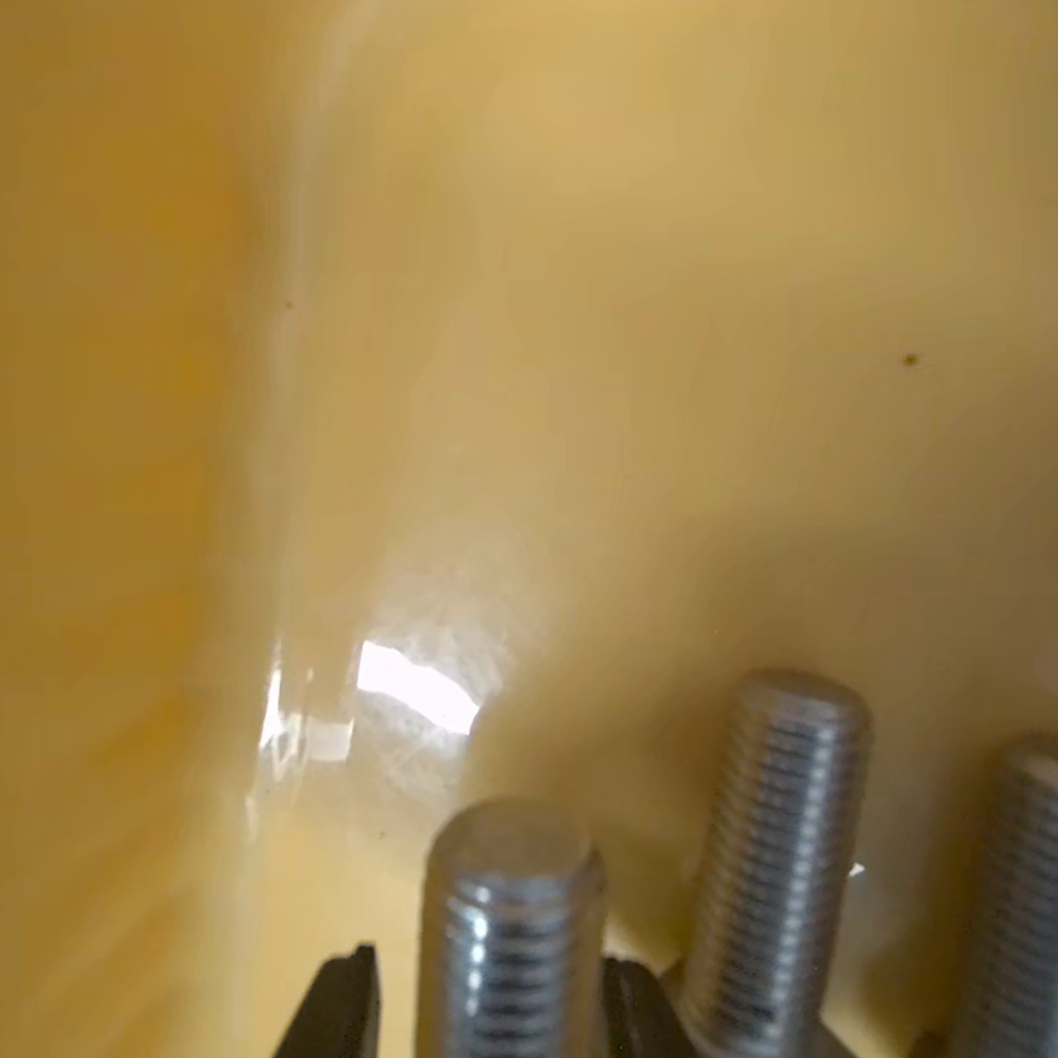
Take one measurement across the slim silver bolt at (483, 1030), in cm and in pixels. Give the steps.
Physical size ≈ 1.5 cm
Opposite edges: (418, 1027), (596, 1037)
Apparent size = √((596 - 418)² + (1037 - 1027)²) = 178 px
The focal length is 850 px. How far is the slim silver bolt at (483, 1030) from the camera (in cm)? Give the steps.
Depth = focal length · physical size / apparent size = 850 · 1.5 / 178 = 7.2 cm
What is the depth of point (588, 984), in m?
0.070
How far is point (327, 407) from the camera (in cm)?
11.2
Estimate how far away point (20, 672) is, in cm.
8.8
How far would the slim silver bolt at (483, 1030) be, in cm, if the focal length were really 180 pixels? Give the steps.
Depth = focal length · physical size / apparent size = 180 · 1.5 / 178 = 1.5 cm
